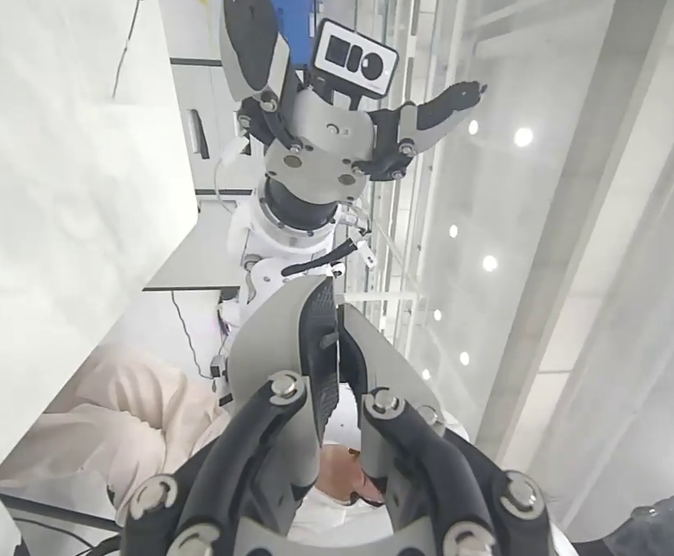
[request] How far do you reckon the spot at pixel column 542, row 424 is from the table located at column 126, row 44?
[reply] 4.22 metres
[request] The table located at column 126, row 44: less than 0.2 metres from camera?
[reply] nope
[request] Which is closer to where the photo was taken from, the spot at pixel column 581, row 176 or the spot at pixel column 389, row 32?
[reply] the spot at pixel column 581, row 176
